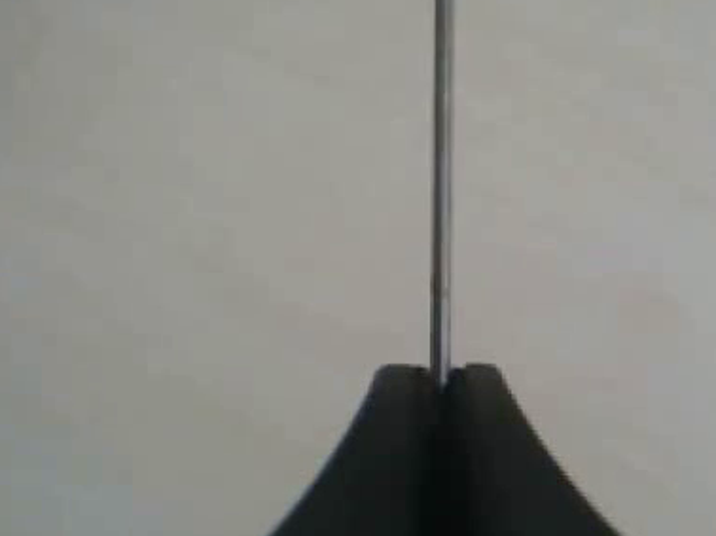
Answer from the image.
The range from the camera to the spot at pixel column 518, row 197 is 22.0 centimeters.
In this image, the depth of the spot at pixel column 586, row 319 is roughly 22.7 centimeters.
Of the spot at pixel column 35, row 207 and the spot at pixel column 362, row 502, the one sitting further away is the spot at pixel column 35, row 207.
The range from the camera to the spot at pixel column 684, row 506 is 23.9 centimeters.
The actual distance between the spot at pixel column 684, row 506 and the spot at pixel column 468, row 220 is close to 9.2 centimeters.
The spot at pixel column 646, row 53 and the spot at pixel column 35, row 207 sit about 14.8 centimeters from each other.
From the lens, the spot at pixel column 468, row 220 is about 22.2 centimeters away.
